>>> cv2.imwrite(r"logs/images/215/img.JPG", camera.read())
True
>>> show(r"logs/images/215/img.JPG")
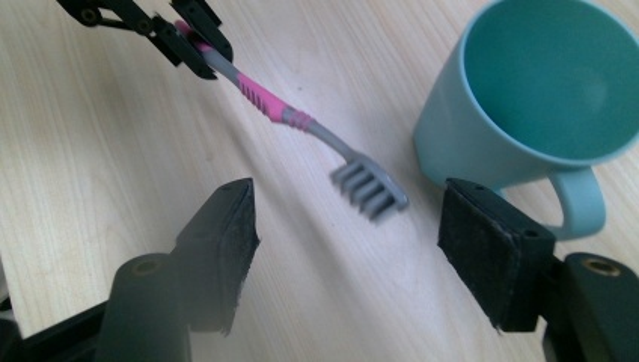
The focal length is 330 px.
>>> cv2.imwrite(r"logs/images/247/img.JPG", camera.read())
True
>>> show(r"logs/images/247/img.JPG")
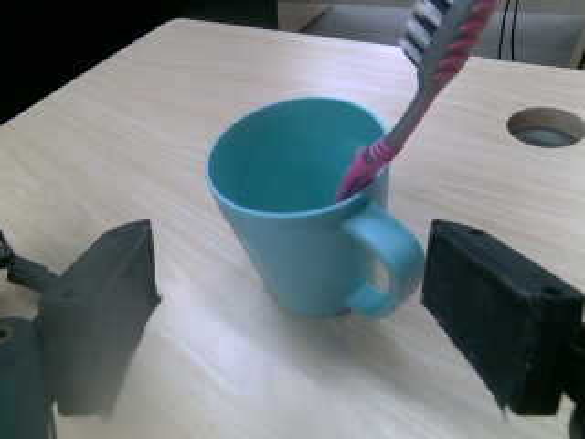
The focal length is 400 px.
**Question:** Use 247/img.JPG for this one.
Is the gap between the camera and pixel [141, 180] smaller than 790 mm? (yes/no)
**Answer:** yes

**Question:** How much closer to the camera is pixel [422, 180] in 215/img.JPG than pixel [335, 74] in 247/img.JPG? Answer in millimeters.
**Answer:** 190 mm

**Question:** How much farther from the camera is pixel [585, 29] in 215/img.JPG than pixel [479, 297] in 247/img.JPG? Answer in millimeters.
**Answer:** 79 mm

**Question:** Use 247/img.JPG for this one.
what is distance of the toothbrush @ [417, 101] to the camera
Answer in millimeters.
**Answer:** 118 mm

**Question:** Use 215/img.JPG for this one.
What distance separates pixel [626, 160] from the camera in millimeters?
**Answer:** 241 mm

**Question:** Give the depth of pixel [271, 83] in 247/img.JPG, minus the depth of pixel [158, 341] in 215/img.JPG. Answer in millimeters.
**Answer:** 385 mm

